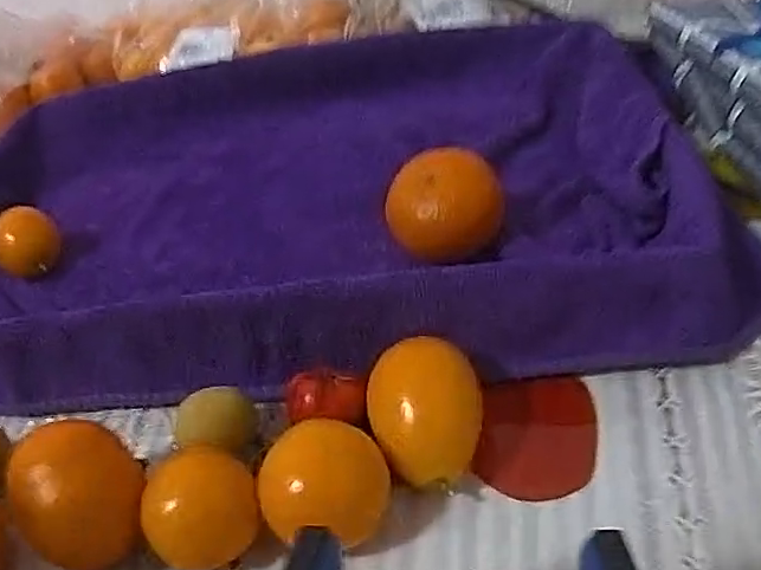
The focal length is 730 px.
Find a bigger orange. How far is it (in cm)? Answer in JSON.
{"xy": [444, 205], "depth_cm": 24.4}
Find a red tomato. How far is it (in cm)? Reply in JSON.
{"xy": [326, 394], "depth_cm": 20.1}
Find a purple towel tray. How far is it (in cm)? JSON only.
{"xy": [234, 317], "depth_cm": 21.0}
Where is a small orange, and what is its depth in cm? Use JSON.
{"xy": [24, 243], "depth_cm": 27.2}
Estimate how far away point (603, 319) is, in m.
0.21
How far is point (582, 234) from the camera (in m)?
0.26
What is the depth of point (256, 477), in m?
0.18
